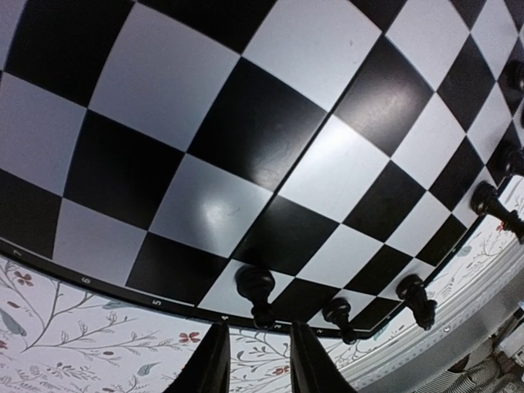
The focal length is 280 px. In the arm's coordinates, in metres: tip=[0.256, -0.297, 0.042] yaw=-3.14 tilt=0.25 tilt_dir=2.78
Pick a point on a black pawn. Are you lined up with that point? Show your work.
Black pawn: at (258, 293)
Spot straight below the gripper: (258, 327)
Gap right in the picture ≈ 0.003 m
Gap up in the picture ≈ 0.006 m
Picture right, in the arm's axes = (cos(yaw), sin(yaw)) = (cos(-3.14), sin(-3.14)) = (-1.000, -0.002)
Picture up, in the arm's axes = (-sin(yaw), cos(yaw)) = (0.002, -1.000)
Move = gap right × picture right + gap up × picture up = 0.003 × (-1.000, -0.002) + 0.006 × (0.002, -1.000) = (-0.003, -0.006) m
Target = tip + move = (0.256, -0.297) + (-0.003, -0.006) = (0.253, -0.303) m
Length of the move = √((-0.003)² + (-0.006)²) = 0.007 m
Lined up (within 0.02 m)? 0.007 < 0.02, so yes
